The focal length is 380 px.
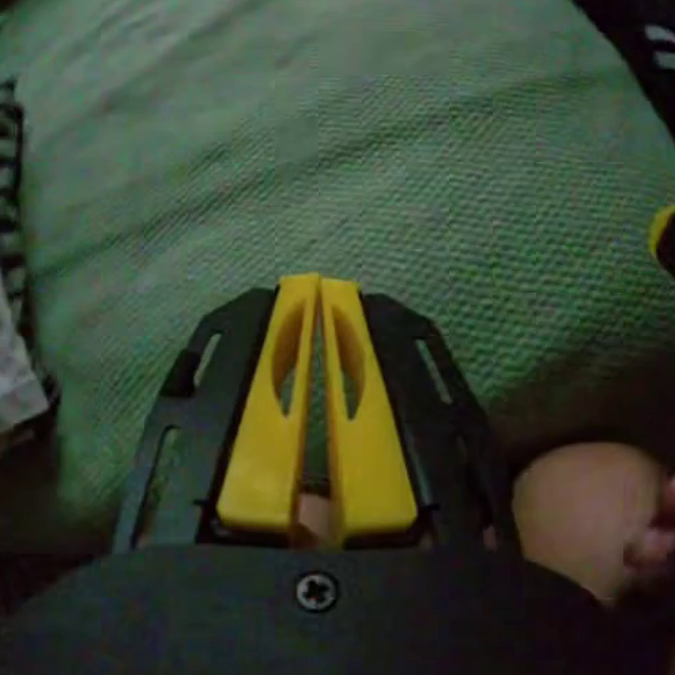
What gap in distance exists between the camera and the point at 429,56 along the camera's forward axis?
0.362 meters

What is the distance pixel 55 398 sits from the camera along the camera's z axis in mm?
377

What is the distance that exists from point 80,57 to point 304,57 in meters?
0.508

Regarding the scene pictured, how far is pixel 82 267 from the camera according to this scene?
395 mm

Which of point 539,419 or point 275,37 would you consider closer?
point 539,419

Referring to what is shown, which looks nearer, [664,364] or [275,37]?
[664,364]

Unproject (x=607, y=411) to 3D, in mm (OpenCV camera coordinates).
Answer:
(243, 71, 294)

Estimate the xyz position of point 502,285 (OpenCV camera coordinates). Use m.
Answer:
(0.137, -0.041, 0.297)

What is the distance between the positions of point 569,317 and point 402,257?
149mm

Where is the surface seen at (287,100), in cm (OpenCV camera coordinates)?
(-5.6, -27.4, 38.7)

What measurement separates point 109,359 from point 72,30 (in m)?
0.851

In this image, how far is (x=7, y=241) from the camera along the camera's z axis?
365 mm

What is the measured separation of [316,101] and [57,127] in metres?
0.450

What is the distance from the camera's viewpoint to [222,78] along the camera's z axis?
0.420 m

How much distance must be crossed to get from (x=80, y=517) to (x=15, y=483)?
12.3 centimetres

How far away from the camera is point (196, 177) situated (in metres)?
0.389

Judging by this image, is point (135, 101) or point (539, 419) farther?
point (135, 101)

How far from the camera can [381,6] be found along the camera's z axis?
1.308 feet

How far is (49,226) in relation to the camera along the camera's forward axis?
1.362ft

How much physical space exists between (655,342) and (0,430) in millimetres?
655

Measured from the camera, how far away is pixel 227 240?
14.37 inches
